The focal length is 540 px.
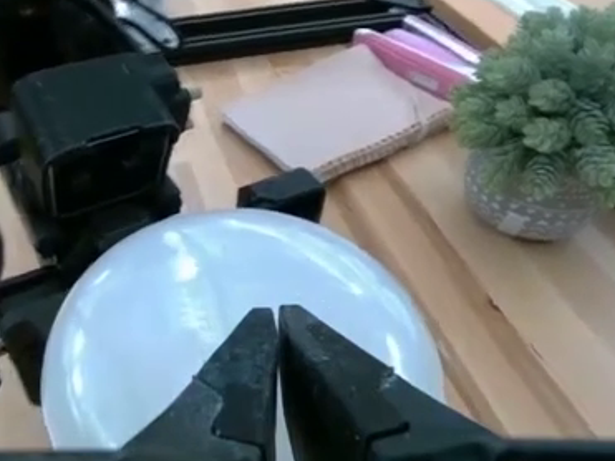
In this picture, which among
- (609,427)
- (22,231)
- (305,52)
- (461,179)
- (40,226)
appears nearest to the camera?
(40,226)

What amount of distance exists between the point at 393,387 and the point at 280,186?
0.514 ft

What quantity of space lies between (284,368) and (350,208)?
33.0 centimetres

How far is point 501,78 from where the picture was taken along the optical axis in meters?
0.35

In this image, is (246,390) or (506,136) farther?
(506,136)

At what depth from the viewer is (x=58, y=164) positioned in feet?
0.55

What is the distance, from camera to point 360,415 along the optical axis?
0.216ft

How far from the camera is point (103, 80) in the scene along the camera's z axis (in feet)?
0.61

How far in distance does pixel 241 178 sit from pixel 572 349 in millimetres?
257

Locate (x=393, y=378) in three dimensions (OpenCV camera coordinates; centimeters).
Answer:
(1.1, 2.0, 7.5)

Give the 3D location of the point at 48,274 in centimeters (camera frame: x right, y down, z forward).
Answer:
(-10.1, 1.7, 19.9)

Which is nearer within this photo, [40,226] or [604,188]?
[40,226]

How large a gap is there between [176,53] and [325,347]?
52.5 cm

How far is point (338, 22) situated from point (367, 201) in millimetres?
278

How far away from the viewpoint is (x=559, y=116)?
1.118 ft

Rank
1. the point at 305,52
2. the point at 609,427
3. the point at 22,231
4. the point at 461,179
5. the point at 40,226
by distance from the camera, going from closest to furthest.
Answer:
the point at 40,226 < the point at 609,427 < the point at 22,231 < the point at 461,179 < the point at 305,52

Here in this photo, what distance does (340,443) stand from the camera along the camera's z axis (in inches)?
2.81

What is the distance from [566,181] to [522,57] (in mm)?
79

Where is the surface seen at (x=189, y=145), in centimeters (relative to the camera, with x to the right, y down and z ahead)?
(-10.3, -7.4, 46.6)

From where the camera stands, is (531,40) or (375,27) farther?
(375,27)

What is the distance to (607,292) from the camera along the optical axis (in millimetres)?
382

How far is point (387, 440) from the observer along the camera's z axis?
6.0 cm

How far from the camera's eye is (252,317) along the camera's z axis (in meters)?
0.10
